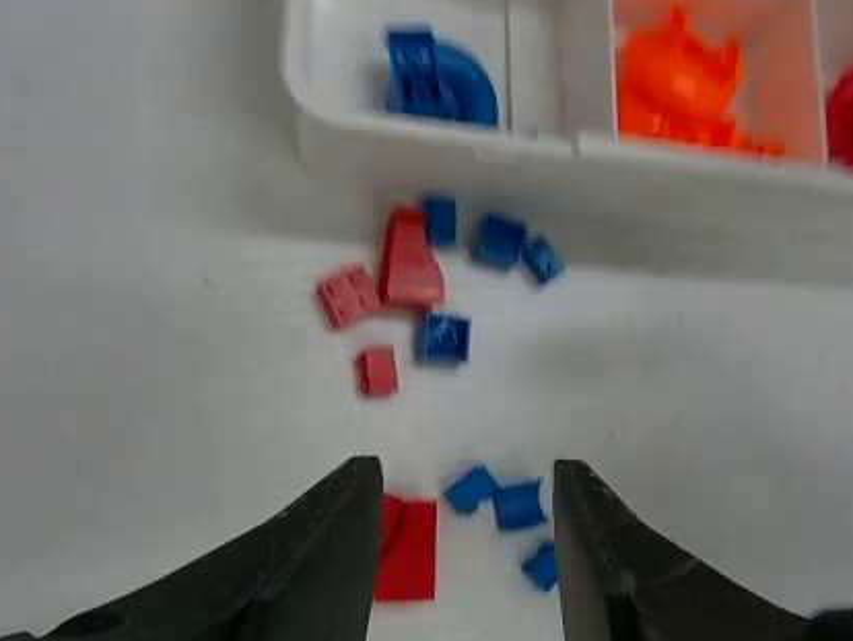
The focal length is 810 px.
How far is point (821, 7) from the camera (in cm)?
31.1
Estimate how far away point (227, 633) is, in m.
0.07
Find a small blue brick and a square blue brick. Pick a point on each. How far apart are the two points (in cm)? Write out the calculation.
Small blue brick: at (501, 238), depth ≈ 28.3 cm
Square blue brick: at (444, 334), depth ≈ 27.2 cm
Offset across the image ≈ 4.0 cm
Depth offset = 28.3 - 27.2 = 1.1 cm
Distance = √(offset across the image² + depth offset²) = √(4.0² + 1.1²) = 4.1 cm
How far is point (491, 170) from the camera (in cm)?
25.0
